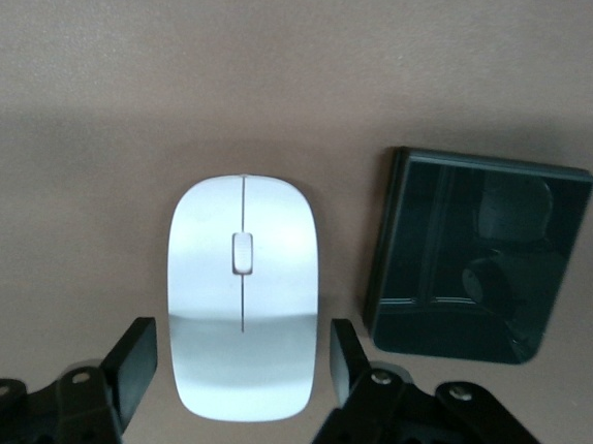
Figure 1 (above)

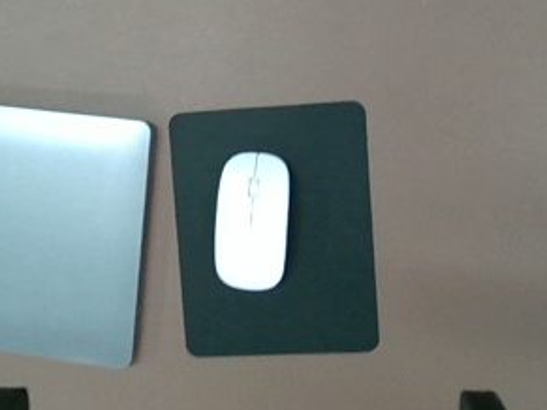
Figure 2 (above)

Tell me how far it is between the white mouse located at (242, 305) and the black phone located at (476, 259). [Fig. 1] Around 9.1 cm.
